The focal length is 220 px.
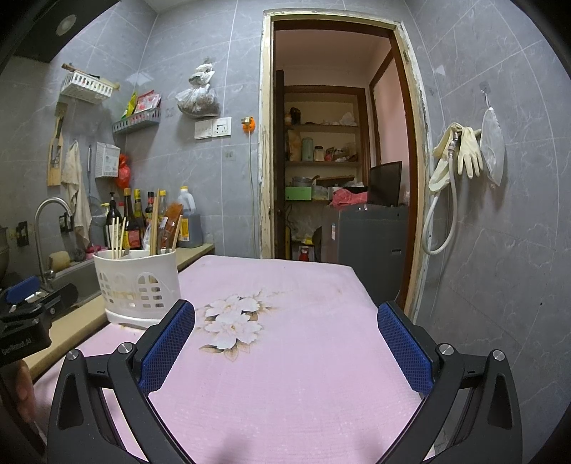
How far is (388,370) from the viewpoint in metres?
0.22

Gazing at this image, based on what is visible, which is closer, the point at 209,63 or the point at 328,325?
the point at 328,325

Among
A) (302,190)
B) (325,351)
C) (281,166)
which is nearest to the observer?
(325,351)

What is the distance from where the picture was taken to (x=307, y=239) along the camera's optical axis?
2.13m

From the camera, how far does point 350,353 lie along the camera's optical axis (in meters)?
0.26

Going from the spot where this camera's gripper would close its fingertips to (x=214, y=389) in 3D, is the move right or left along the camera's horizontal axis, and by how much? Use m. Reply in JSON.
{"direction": "left", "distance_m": 0.081}

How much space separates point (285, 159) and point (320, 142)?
427 mm

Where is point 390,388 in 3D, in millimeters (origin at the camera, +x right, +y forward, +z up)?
(124, 188, -174)

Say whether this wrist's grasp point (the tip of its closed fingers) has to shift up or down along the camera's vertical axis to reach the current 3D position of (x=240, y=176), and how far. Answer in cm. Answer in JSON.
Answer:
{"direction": "up", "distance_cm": 29.1}

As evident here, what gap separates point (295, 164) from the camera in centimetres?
207.7

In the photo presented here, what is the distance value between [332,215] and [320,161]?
901 millimetres

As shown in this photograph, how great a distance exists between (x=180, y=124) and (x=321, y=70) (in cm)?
178.1

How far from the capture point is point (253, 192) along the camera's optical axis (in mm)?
888

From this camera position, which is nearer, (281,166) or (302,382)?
(302,382)

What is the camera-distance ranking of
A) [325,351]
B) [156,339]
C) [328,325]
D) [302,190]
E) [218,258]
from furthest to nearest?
1. [302,190]
2. [218,258]
3. [328,325]
4. [325,351]
5. [156,339]

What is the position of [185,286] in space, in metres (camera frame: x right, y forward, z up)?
(-0.235, 0.484, -0.117)

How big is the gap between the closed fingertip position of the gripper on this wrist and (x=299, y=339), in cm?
21.1

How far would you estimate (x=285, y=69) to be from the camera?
181.4 centimetres

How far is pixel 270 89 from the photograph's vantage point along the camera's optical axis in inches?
31.79

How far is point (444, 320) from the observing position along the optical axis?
2.500ft

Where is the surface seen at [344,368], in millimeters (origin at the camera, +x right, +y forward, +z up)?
(78, 236, -165)

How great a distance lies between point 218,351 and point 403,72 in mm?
1337

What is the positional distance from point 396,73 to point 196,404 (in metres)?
1.90

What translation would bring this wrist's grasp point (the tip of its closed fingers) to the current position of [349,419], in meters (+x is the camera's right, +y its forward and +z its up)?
(0.065, 0.027, -0.145)

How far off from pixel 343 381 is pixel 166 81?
132.5 cm

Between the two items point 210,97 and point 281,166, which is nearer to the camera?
point 210,97

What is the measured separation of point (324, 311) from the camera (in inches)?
15.20
